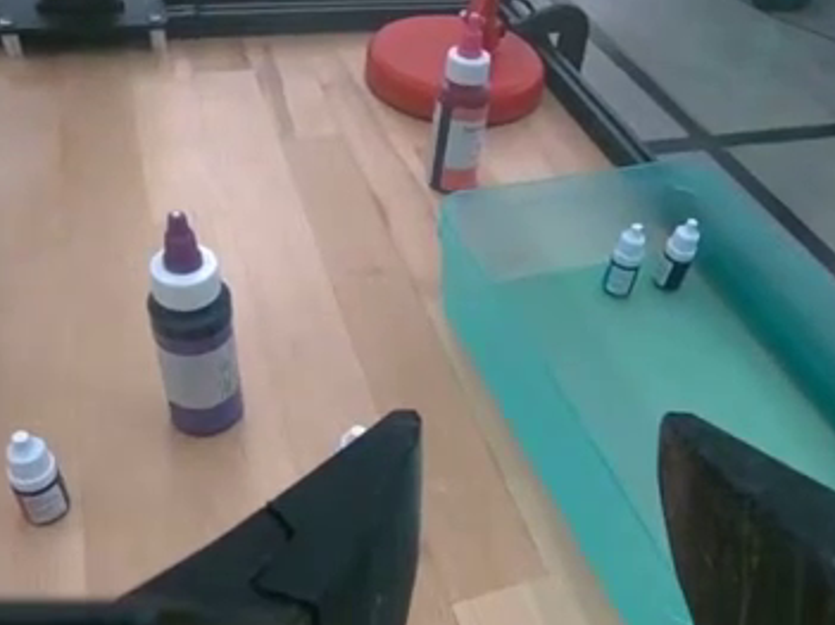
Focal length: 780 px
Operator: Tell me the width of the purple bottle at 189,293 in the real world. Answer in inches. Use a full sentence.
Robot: A grasp on the purple bottle at 189,293 requires a jaw opening of about 1.3 in.
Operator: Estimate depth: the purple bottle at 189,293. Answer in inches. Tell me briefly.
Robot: The depth of the purple bottle at 189,293 is 12.3 in.
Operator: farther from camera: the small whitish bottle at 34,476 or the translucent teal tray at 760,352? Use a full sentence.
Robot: Looking at the small whitish bottle at 34,476 and the translucent teal tray at 760,352, the one further back is the translucent teal tray.
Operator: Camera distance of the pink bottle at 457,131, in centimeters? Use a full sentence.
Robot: Relative to the camera, the pink bottle at 457,131 sits at a depth of 50.6 cm.
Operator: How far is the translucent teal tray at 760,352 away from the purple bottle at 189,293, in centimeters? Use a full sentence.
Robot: Between the translucent teal tray at 760,352 and the purple bottle at 189,293, the distance is 32.5 cm.
